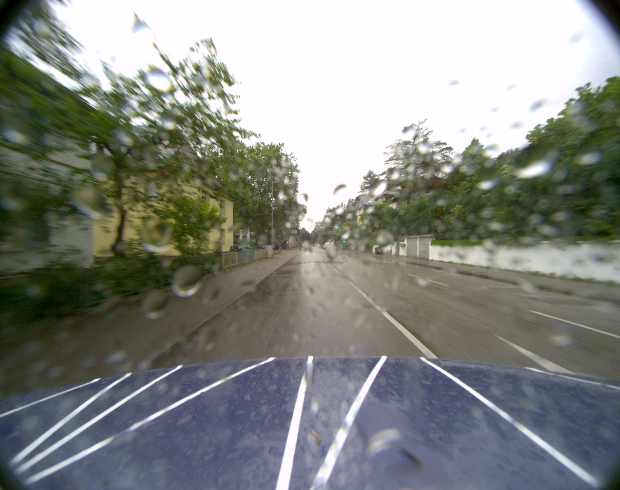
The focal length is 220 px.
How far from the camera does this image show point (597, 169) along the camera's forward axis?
27.1ft

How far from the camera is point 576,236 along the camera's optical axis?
351 inches

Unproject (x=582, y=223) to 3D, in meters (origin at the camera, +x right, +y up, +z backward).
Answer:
(10.98, 0.98, -8.80)

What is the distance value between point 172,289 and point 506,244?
643 inches

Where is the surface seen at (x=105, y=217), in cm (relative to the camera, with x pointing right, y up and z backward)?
(-486, 70, -513)

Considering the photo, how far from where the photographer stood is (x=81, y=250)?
8170 millimetres

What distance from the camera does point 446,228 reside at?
59.1 ft

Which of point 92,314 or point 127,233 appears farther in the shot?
point 127,233

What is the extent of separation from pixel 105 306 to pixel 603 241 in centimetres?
1573

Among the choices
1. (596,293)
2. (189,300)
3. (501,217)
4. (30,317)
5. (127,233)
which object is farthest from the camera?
(127,233)

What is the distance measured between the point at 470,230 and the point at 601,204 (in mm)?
7155

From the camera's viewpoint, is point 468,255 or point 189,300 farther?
point 468,255

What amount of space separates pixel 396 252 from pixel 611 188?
20271 mm

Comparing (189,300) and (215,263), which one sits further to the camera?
(215,263)

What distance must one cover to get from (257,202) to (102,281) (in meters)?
28.9

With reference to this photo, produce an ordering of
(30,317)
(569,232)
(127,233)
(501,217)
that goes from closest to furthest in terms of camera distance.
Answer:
1. (30,317)
2. (569,232)
3. (501,217)
4. (127,233)

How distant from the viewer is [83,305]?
4574 mm

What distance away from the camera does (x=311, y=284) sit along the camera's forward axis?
28.4 feet

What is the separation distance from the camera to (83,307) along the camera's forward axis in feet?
15.0

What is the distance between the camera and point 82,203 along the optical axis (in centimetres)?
483

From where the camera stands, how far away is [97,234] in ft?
15.6

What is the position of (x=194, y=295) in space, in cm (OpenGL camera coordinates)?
(-376, -155, -703)

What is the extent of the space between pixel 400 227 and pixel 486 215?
1489 cm
